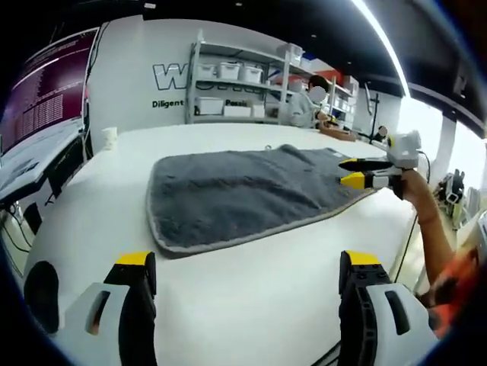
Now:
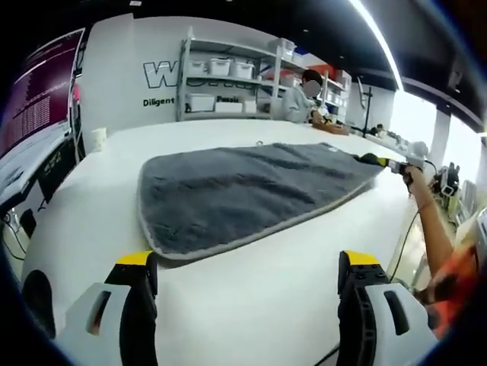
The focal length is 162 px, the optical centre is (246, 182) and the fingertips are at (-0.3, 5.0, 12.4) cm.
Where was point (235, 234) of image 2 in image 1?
[237, 232]
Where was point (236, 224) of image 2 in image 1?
[239, 223]
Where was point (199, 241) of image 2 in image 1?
[202, 236]
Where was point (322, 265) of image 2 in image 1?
[323, 268]
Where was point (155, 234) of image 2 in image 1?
[161, 227]
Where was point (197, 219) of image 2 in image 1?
[202, 216]
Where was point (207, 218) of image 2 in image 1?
[212, 216]
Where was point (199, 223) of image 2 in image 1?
[204, 219]
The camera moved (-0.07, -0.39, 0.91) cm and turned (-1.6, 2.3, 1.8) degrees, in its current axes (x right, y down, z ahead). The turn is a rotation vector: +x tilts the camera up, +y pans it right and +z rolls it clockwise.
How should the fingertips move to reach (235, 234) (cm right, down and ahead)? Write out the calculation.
In image 1: (237, 232)
Lens distortion: small
Without the rotation = (237, 232) rotated by (1.6, -2.3, -1.8) degrees = (232, 228)
Disparity in y = 228 - 234 = -6 px, too small to triangulate
Depth ≈ 17.8 cm
Right of the camera ≈ -1.3 cm
Down from the camera ≈ 5.9 cm
From the fingertips = (right, down, depth) - fingertips = (-1.3, 5.9, 17.8) - (-0.3, 5.0, 12.4) = (-1.0, 0.9, 5.4) cm
Between the fingers? no
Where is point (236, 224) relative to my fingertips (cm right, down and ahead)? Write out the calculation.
In image 1: (239, 223)
Lens distortion: small
Without the rotation = (239, 223) rotated by (1.6, -2.3, -1.8) degrees = (234, 219)
Disparity in y = 219 - 224 = -5 px, too small to triangulate
Depth ≈ 19.2 cm
Right of the camera ≈ -1.3 cm
Down from the camera ≈ 5.1 cm
From the fingertips = (right, down, depth) - fingertips = (-1.3, 5.1, 19.2) - (-0.3, 5.0, 12.4) = (-1.0, 0.1, 6.8) cm
Between the fingers? no
